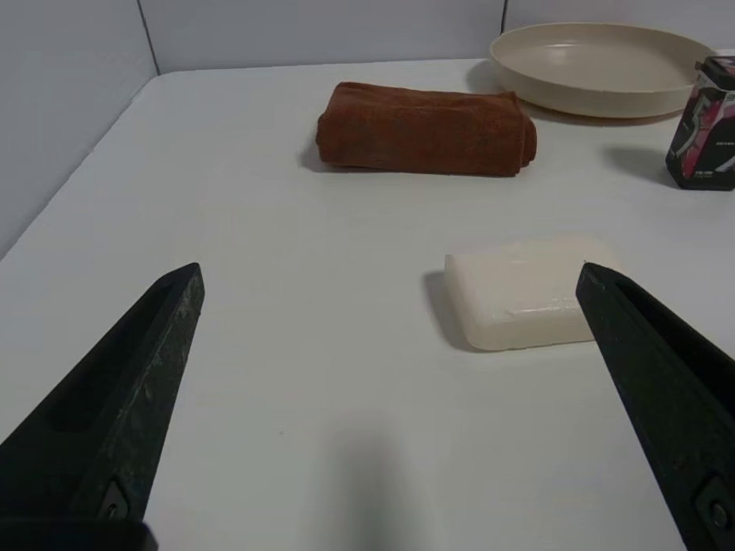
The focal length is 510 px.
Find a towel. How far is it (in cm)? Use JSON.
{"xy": [425, 129], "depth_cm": 37.5}
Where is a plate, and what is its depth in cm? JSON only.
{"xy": [599, 67], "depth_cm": 52.5}
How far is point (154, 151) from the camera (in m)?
0.44
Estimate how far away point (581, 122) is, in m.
0.44
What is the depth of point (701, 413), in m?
0.08
